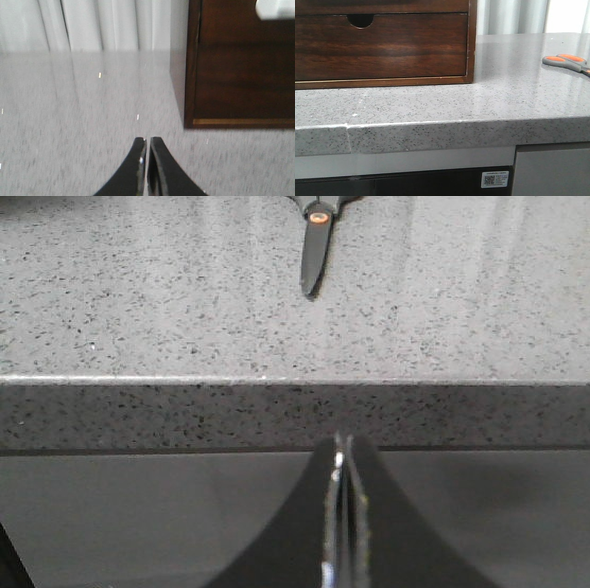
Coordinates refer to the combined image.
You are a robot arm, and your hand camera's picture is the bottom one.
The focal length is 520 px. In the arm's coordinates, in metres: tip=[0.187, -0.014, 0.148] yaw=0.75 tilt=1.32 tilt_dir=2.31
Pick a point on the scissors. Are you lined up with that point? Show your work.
Scissors: pixel (310, 196)
Where the gripper would land if lowered straight down: (344, 585)
Offset right in the image ≈ -0.015 m
Offset up in the image ≈ 0.258 m
Image right, in the arm's axes = (cos(yaw), sin(yaw)) = (cos(0.75), sin(0.75)) = (0.732, 0.682)
Image up, in the arm's axes = (-sin(yaw), cos(yaw)) = (-0.682, 0.732)
Move = offset right × image right + offset up × image up = -0.015 × (0.732, 0.682) + 0.258 × (-0.682, 0.732) = (-0.187, 0.179) m
Target = tip + move = (0.187, -0.014) + (-0.187, 0.179) = (0.000, 0.165) m
Length of the move = √((-0.187)² + 0.179²) = 0.259 m
Lined up (within 0.02 m)? 0.259 ≥ 0.02, so no
